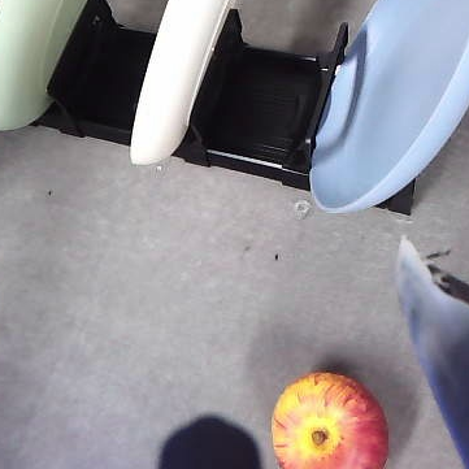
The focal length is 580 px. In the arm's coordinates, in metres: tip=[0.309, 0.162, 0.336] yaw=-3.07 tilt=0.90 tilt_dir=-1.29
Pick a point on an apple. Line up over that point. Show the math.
Apple: pixel (330, 422)
Spot straight below the gripper: (300, 399)
Gap right in the image ~ 0.017 m
Gap up in the image ~ -0.012 m
Image right, in the arm's axes = (cos(yaw), sin(yaw)) = (cos(-3.07), sin(-3.07)) = (-0.997, -0.072)
Image up, in the arm's axes = (-sin(yaw), cos(yaw)) = (0.072, -0.997)
Move = gap right * image right + gap up * image up = 0.017 * (-0.997, -0.072) + (-0.012) * (0.072, -0.997) = (-0.018, 0.011) m
Target = tip + move = (0.309, 0.162) + (-0.018, 0.011) = (0.291, 0.173) m
Distance to move = sqrt((-0.018)**2 + 0.011**2) = 0.021 m
Lined up before moving (within 0.02 m)? 0.021 >= 0.02, so no
